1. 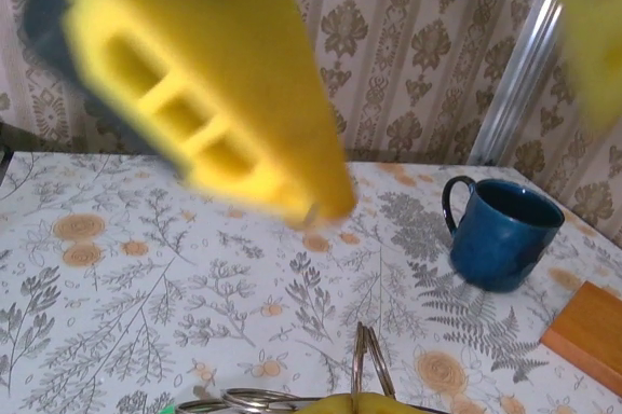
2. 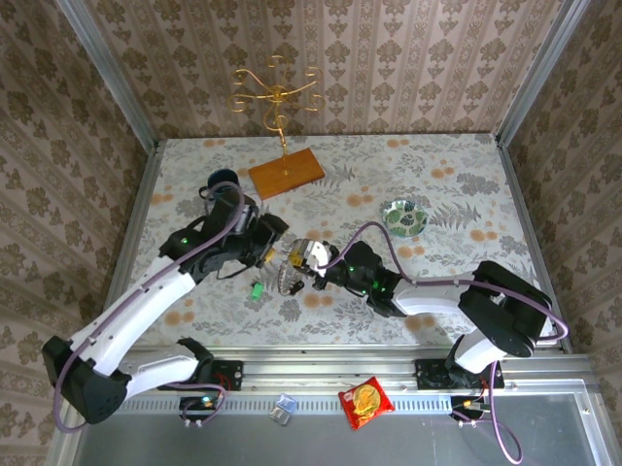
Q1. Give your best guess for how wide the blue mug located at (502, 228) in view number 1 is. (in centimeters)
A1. 11.7cm

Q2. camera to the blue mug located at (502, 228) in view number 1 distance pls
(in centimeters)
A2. 37.7cm

